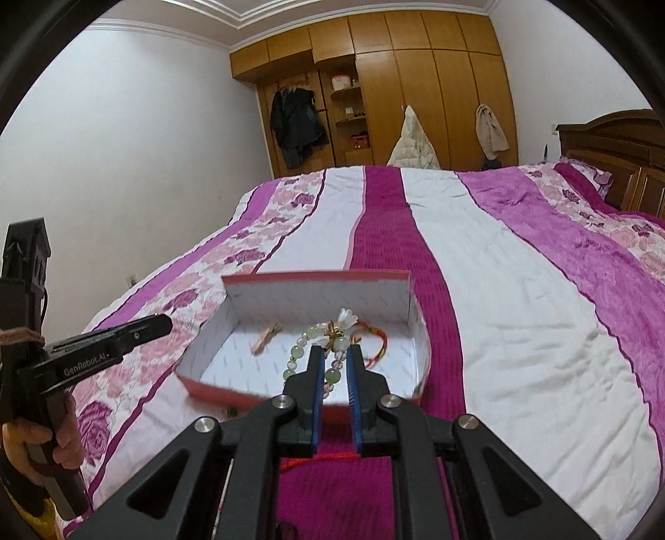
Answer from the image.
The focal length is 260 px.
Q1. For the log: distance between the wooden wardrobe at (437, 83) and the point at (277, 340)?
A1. 2.70 m.

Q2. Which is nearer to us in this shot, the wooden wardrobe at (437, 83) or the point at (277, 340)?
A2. The point at (277, 340).

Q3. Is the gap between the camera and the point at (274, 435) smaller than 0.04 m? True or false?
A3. False.

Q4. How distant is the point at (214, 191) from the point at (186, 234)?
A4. 0.55 m.

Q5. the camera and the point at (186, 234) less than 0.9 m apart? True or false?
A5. False.

